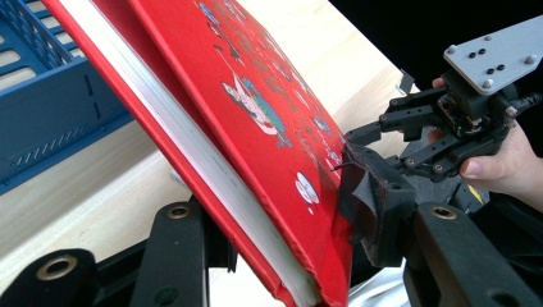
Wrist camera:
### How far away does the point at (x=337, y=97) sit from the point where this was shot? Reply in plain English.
The depth of the point at (x=337, y=97) is 0.398 meters.

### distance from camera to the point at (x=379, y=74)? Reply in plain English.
Seen from the camera, the point at (x=379, y=74) lies at a depth of 0.453 meters.

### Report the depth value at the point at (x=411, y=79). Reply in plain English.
Seen from the camera, the point at (x=411, y=79) lies at a depth of 0.475 meters.

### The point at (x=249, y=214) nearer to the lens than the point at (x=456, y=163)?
Yes

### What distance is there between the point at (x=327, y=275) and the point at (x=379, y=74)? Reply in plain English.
A string stretched from the point at (x=327, y=275) to the point at (x=379, y=74) would measure 0.444 meters.

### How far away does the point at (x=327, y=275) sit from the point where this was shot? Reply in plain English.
The camera sees the point at (x=327, y=275) at a depth of 0.072 meters.

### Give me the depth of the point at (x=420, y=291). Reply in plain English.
The point at (x=420, y=291) is at a depth of 0.069 meters.

